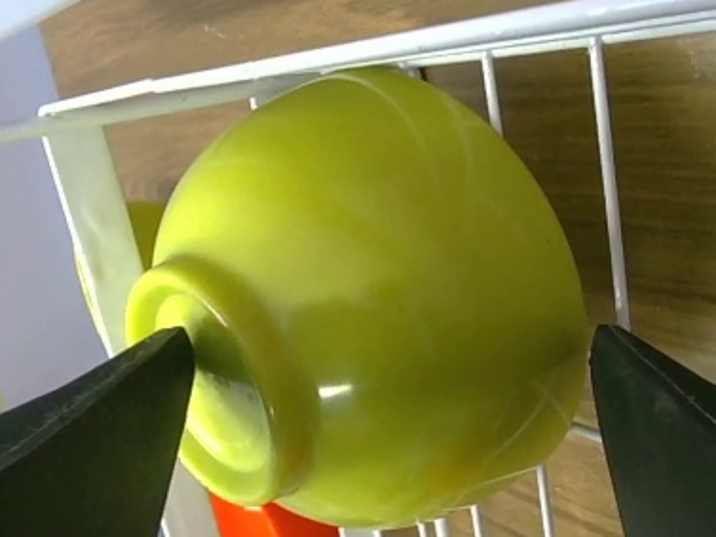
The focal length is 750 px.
**How far back from the lens is the point at column 519, row 522?**
That's 10.5 inches.

**What's farther from the viewpoint: the point at column 69, row 251 or the point at column 694, row 475?**
the point at column 69, row 251

**For this image, determine the depth of the point at column 183, row 315.**
That's 5.9 inches.

**In this picture, how far from the camera is the point at column 52, row 403?**
Estimated at 4.3 inches.

**What is the distance between the point at column 694, row 475 and the point at column 69, row 251, measured point to point?**
Looks like 22.6 inches.

